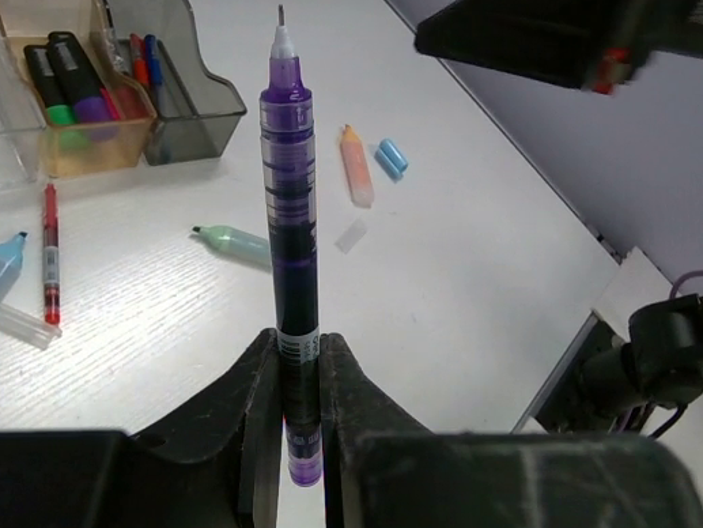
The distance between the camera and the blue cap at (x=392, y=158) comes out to 600 mm.
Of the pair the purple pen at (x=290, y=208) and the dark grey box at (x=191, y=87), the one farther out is the dark grey box.
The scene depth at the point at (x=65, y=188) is 407 mm.
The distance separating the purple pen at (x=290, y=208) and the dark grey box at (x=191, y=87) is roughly 456 mm.
